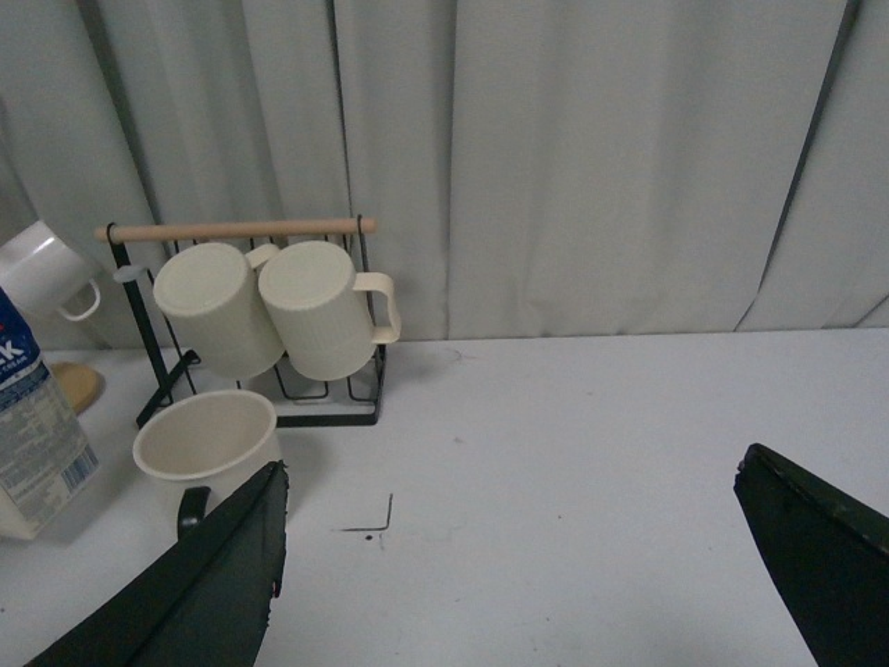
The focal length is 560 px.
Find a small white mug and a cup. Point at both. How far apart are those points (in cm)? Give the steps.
Small white mug: pixel (204, 288), depth ≈ 42.1 cm
Cup: pixel (313, 291), depth ≈ 41.8 cm
Offset in the image plane ≈ 8.4 cm
Depth offset = 42.1 - 41.8 = 0.3 cm
Straight-line distance = sqrt(offset in the image plane^2 + depth offset^2) = sqrt(8.4^2 + 0.3^2) = 8.4 cm
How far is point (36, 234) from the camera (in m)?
0.48
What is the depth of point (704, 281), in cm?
58.6
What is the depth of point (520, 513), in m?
0.42
